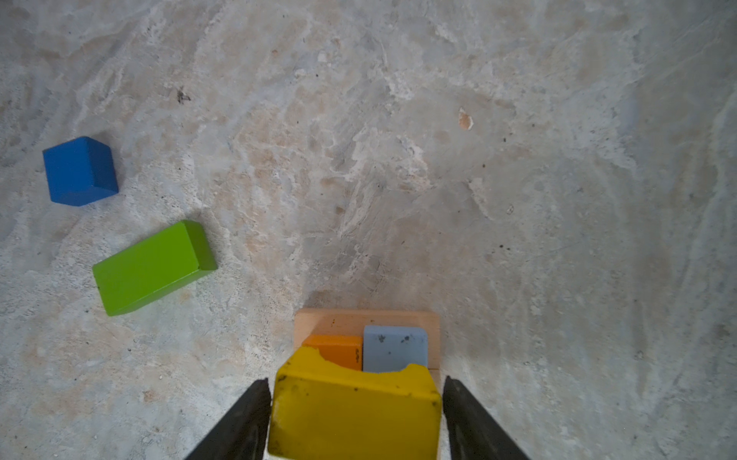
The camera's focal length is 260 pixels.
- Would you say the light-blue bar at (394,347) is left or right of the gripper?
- That's right.
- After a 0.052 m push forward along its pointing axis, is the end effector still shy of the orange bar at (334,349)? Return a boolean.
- False
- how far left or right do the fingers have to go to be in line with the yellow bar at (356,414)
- 0.001 m to the right, more or less.
